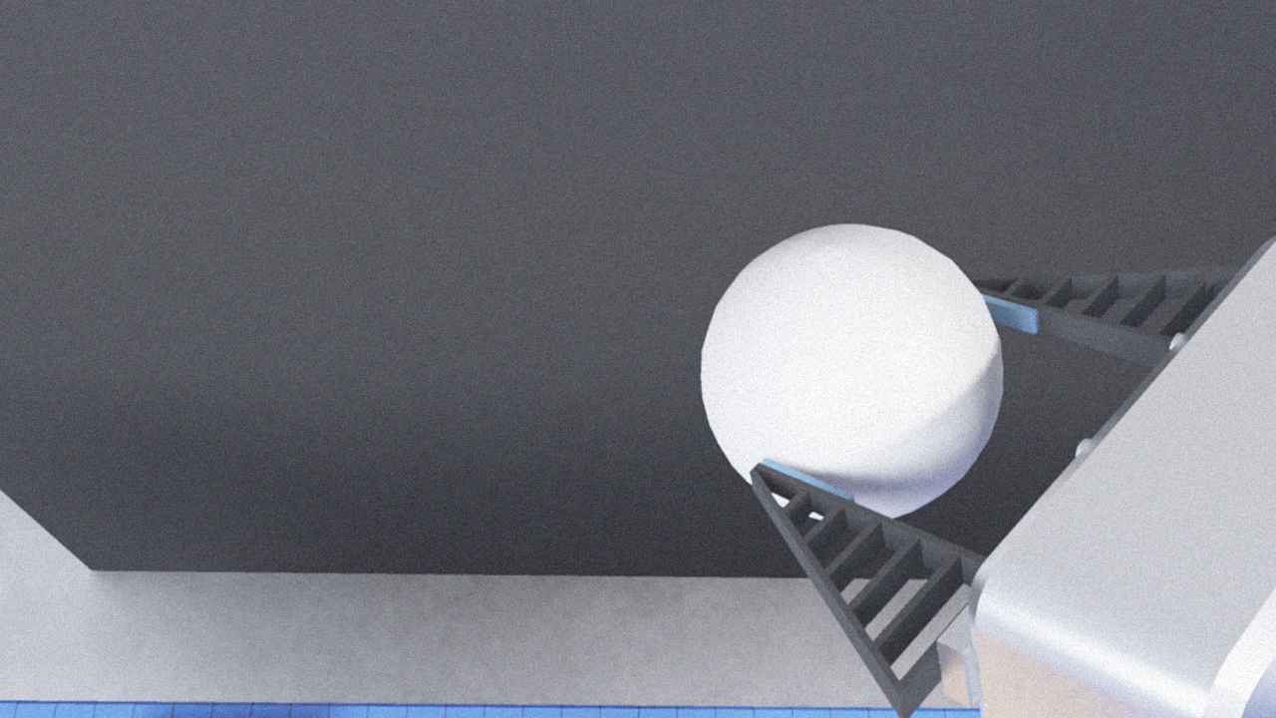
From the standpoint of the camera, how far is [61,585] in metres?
1.197

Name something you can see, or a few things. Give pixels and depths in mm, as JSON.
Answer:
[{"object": "ball", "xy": [854, 366], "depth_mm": 260}]

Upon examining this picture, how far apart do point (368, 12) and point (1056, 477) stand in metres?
0.667

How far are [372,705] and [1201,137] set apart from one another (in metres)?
0.458

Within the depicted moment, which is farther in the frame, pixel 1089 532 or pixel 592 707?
pixel 592 707

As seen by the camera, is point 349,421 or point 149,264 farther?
point 349,421

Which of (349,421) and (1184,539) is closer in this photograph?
(1184,539)

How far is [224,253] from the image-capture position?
0.705m

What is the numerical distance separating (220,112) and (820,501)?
0.429m

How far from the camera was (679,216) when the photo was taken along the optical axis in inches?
26.45

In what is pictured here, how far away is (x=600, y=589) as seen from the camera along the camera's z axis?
1.208 metres

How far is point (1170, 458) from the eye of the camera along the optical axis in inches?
8.42

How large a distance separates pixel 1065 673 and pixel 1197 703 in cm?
2.0

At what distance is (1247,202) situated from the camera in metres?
0.659

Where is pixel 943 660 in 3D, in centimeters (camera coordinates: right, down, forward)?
(5.2, 5.1, 22.1)

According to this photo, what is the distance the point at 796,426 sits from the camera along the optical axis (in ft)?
0.870

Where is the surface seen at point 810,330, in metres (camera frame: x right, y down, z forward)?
(0.035, -0.006, 0.263)

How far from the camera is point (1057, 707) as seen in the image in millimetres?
203
